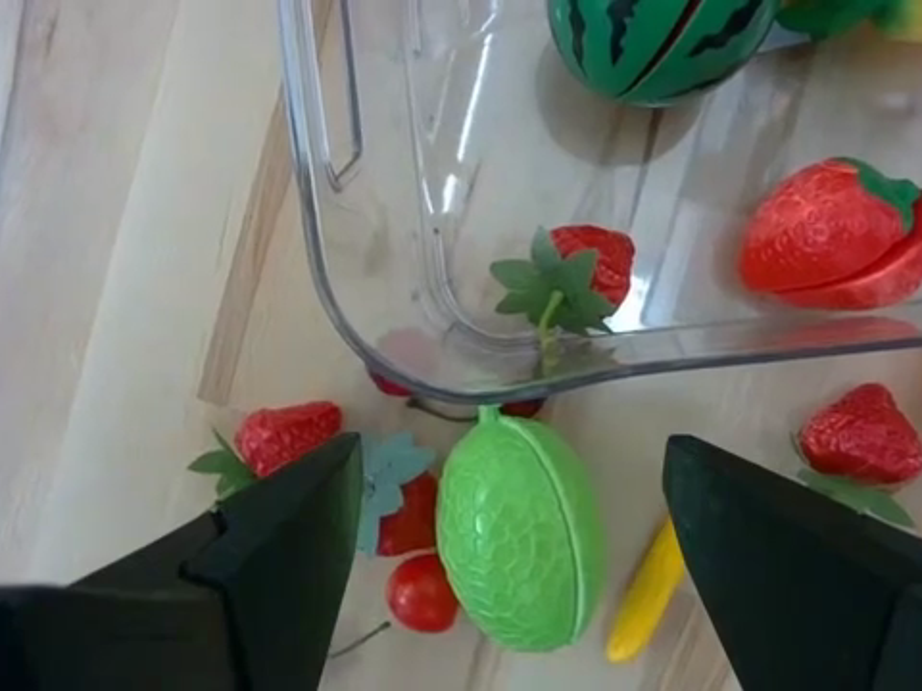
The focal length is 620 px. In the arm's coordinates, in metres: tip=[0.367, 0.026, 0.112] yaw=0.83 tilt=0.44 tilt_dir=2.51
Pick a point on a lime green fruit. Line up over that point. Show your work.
Lime green fruit: at (519, 530)
Spot straight below the gripper: (507, 439)
Offset right in the image: about 0.003 m
Offset up in the image: about -0.024 m
Image right, in the arm's axes = (cos(yaw), sin(yaw)) = (cos(0.83), sin(0.83)) = (0.675, 0.738)
Image up, in the arm's axes = (-sin(yaw), cos(yaw)) = (-0.738, 0.675)
Move = offset right * image right + offset up * image up = 0.003 * (0.675, 0.738) + (-0.024) * (-0.738, 0.675) = (0.020, -0.014) m
Goal = tip + move = (0.367, 0.026) + (0.020, -0.014) = (0.387, 0.012) m
Length of the move = sqrt(0.020^2 + (-0.014)^2) = 0.024 m
Lined up before the move (within 0.02 m)? 0.024 >= 0.02, so no
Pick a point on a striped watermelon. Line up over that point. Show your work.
Striped watermelon: at (652, 50)
Spot straight below the gripper: (507, 439)
Offset right in the image: about 0.039 m
Offset up in the image: about 0.103 m
Image right, in the arm's axes = (cos(yaw), sin(yaw)) = (cos(0.83), sin(0.83)) = (0.675, 0.738)
Image up, in the arm's axes = (-sin(yaw), cos(yaw)) = (-0.738, 0.675)
Move = offset right * image right + offset up * image up = 0.039 * (0.675, 0.738) + 0.103 * (-0.738, 0.675) = (-0.050, 0.098) m
Goal = tip + move = (0.367, 0.026) + (-0.050, 0.098) = (0.317, 0.124) m
Length of the move = sqrt((-0.050)^2 + 0.098^2) = 0.110 m
Lined up before the move (within 0.02 m)? 0.110 >= 0.02, so no
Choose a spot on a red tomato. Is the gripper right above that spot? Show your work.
Red tomato: at (421, 597)
Spot straight below the gripper: (507, 439)
Offset right in the image: about -0.027 m
Offset up in the image: about -0.050 m
Image right, in the arm's axes = (cos(yaw), sin(yaw)) = (cos(0.83), sin(0.83)) = (0.675, 0.738)
Image up, in the arm's axes = (-sin(yaw), cos(yaw)) = (-0.738, 0.675)
Move = offset right * image right + offset up * image up = -0.027 * (0.675, 0.738) + (-0.050) * (-0.738, 0.675) = (0.019, -0.054) m
Goal = tip + move = (0.367, 0.026) + (0.019, -0.054) = (0.386, -0.028) m
Length of the move = sqrt(0.019^2 + (-0.054)^2) = 0.057 m
Lined up (within 0.02 m)? 0.057 >= 0.02, so no
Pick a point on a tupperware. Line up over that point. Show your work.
Tupperware: at (463, 150)
Spot straight below the gripper: (507, 439)
Offset right in the image: about -0.013 m
Offset up in the image: about 0.099 m
Image right, in the arm's axes = (cos(yaw), sin(yaw)) = (cos(0.83), sin(0.83)) = (0.675, 0.738)
Image up, in the arm's axes = (-sin(yaw), cos(yaw)) = (-0.738, 0.675)
Move = offset right * image right + offset up * image up = -0.013 * (0.675, 0.738) + 0.099 * (-0.738, 0.675) = (-0.082, 0.057) m
Goal = tip + move = (0.367, 0.026) + (-0.082, 0.057) = (0.285, 0.083) m
Length of the move = sqrt((-0.082)^2 + 0.057^2) = 0.100 m
Lined up before the move (within 0.02 m)? 0.100 >= 0.02, so no
